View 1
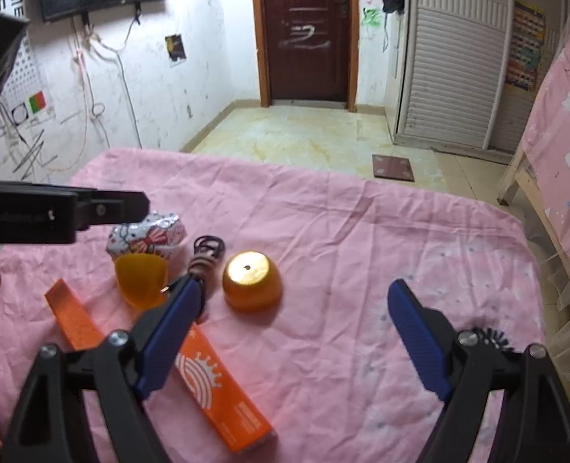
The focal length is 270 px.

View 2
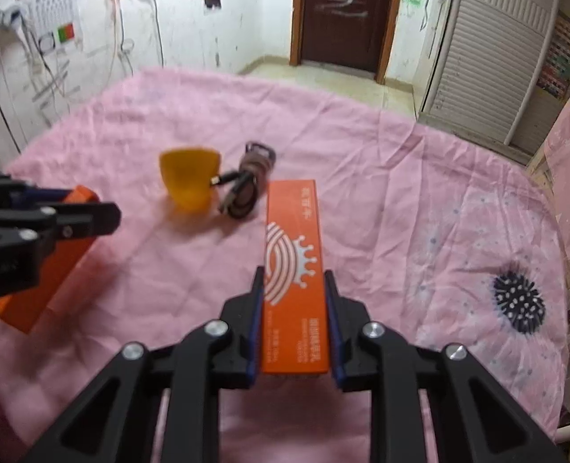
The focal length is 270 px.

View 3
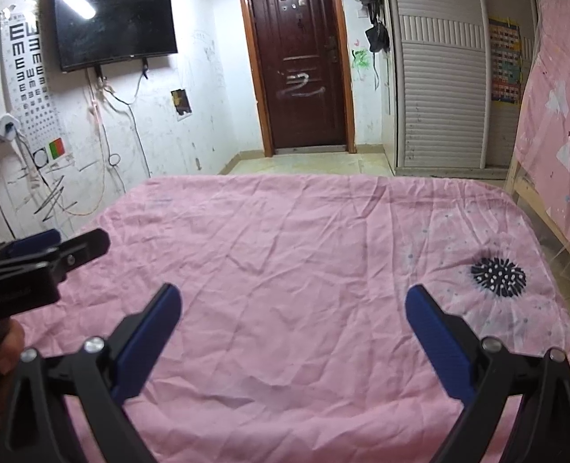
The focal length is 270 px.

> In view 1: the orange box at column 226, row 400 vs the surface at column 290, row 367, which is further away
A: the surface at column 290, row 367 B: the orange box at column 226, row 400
A
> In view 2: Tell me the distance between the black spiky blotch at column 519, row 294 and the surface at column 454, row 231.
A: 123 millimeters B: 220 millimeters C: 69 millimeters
C
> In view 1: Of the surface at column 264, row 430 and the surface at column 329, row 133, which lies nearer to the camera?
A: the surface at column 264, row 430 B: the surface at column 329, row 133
A
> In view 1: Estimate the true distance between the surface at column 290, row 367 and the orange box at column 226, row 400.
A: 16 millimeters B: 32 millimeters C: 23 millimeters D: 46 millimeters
D
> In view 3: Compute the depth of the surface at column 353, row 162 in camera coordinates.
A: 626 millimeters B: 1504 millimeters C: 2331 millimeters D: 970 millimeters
C
